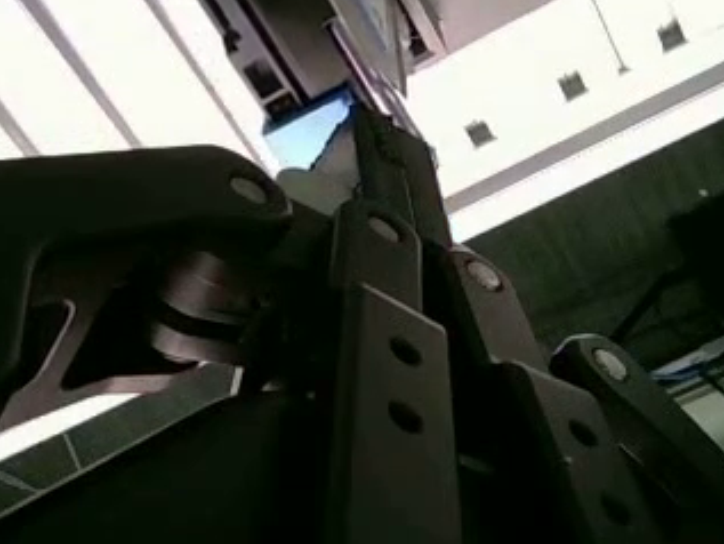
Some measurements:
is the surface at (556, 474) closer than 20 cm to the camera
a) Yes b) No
a
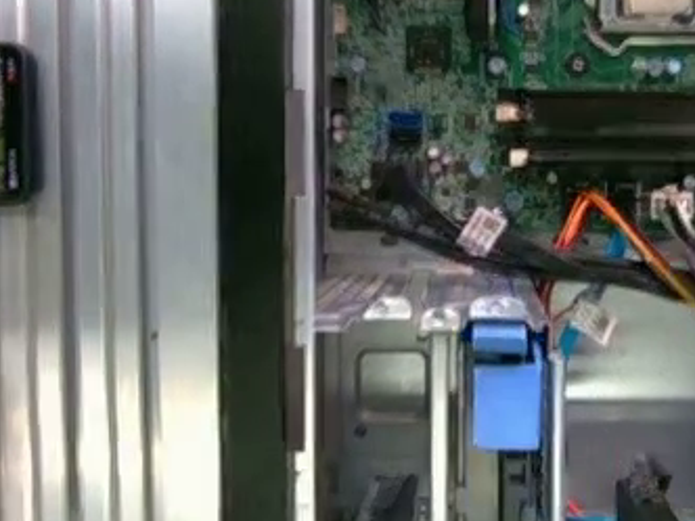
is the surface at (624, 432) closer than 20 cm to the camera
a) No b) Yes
a
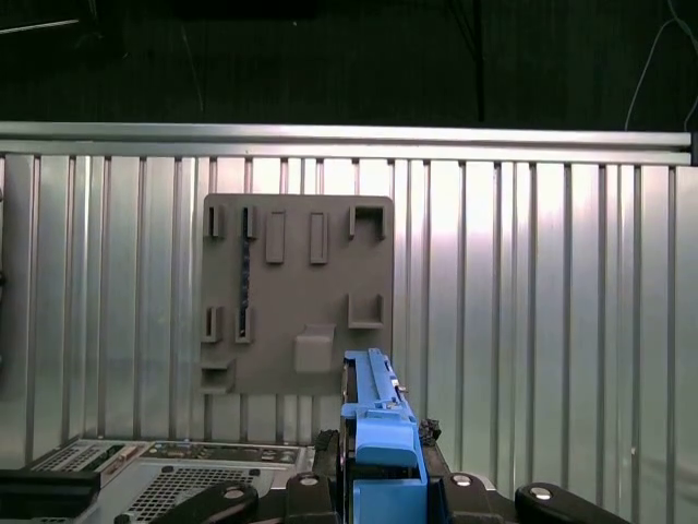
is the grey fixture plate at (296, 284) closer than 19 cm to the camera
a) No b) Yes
a
